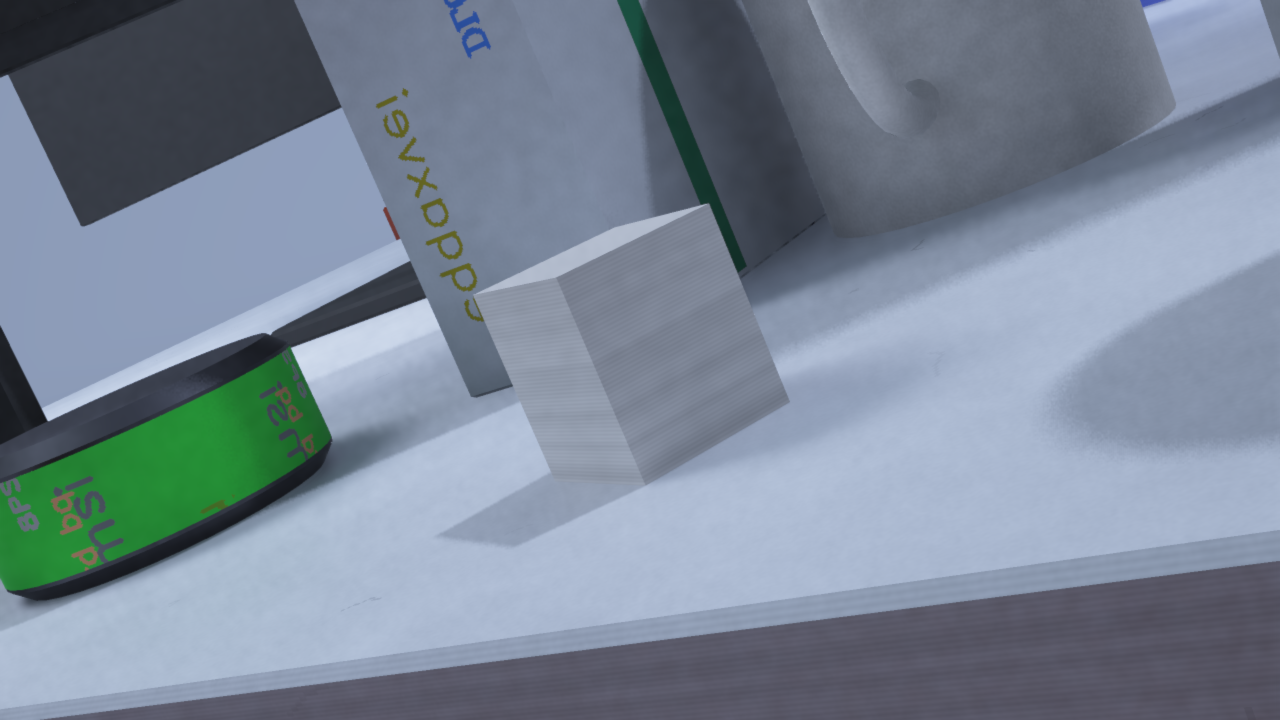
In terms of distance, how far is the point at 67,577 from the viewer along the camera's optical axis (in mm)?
351

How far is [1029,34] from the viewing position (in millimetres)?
356

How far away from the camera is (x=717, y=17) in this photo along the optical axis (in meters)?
0.428

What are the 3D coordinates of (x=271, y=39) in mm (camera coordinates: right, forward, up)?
(-195, 832, 170)

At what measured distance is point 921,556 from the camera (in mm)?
166

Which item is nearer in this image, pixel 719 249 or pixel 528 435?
pixel 719 249

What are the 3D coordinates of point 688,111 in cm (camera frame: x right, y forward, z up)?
(1.2, 40.1, 6.4)

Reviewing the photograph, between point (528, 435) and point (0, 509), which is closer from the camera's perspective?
point (528, 435)

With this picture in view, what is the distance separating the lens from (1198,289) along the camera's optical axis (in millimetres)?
221

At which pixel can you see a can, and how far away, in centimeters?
(155, 467), 34.8 centimeters

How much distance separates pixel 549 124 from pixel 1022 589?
0.224 meters

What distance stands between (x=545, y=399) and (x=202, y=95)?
663 millimetres

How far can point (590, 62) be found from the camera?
1.209 feet

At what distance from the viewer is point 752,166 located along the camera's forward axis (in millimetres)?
423

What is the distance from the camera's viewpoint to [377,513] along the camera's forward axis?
30.5cm

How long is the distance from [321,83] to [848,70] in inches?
21.51

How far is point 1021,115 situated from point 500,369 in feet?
0.451
